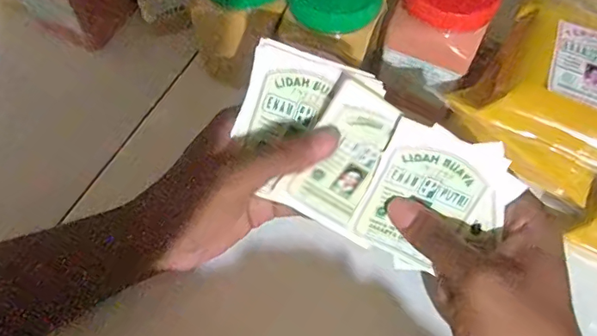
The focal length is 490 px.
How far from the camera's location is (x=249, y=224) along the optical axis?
322 millimetres

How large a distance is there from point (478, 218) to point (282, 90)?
0.130m

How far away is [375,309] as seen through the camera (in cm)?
33.1

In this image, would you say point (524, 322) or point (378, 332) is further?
point (378, 332)

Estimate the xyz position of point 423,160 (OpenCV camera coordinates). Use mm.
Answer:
(67, -4, 264)

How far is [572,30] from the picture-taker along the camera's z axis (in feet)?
1.052

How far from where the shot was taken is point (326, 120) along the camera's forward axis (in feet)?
0.876

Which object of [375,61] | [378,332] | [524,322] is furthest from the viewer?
[375,61]

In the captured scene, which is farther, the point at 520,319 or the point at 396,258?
the point at 396,258

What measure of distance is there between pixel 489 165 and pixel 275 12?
181mm

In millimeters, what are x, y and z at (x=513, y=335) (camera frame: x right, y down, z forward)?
(110, 85, 250)

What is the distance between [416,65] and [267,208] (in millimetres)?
154

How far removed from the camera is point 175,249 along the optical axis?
0.917 ft

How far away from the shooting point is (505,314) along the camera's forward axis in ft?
0.829

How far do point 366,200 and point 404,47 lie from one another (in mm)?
137

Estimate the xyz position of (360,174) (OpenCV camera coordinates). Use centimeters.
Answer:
(3.5, 0.4, 27.6)

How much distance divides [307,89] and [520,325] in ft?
0.543

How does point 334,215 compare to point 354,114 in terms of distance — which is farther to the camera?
point 334,215

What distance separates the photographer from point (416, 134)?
25.8 cm

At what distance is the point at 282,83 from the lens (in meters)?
0.274

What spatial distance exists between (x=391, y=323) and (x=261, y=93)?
173mm

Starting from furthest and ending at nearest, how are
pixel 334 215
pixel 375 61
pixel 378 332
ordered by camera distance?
pixel 375 61
pixel 378 332
pixel 334 215

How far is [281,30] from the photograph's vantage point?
34.8 centimetres
